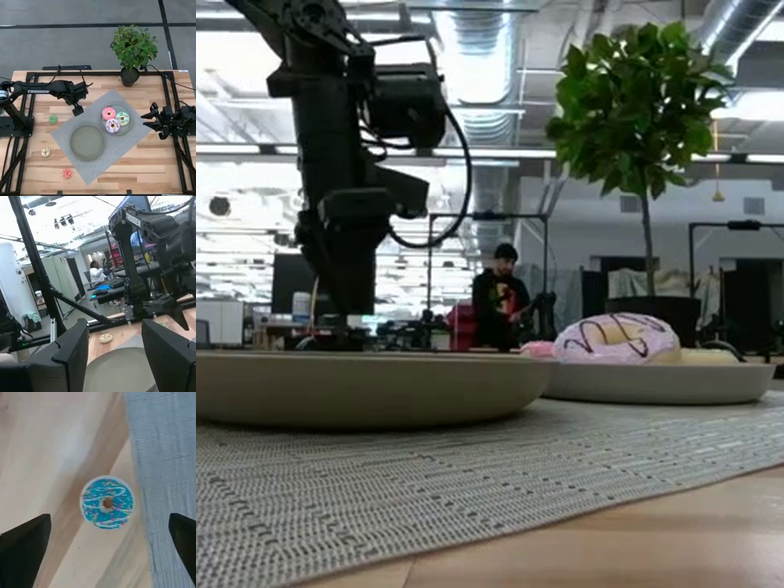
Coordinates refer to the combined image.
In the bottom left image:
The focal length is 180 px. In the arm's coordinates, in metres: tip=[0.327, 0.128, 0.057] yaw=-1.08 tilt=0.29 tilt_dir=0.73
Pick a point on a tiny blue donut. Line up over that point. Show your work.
Tiny blue donut: at (106, 502)
Where the gripper would land: (110, 509)
Offset right in the image ≈ -0.003 m
Offset up in the image ≈ 0.006 m
Image right, in the arm's axes = (cos(yaw), sin(yaw)) = (cos(-1.08), sin(-1.08)) = (0.471, -0.882)
Image up, in the arm's axes = (-sin(yaw), cos(yaw)) = (0.882, 0.471)
Move = offset right × image right + offset up × image up = -0.003 × (0.471, -0.882) + 0.006 × (0.882, 0.471) = (0.004, 0.005) m
Goal = tip + move = (0.327, 0.128) + (0.004, 0.005) = (0.331, 0.133) m
Length of the move = √(0.004² + 0.005²) = 0.006 m
Lined up before the move (within 0.02 m)? 0.006 < 0.02, so yes
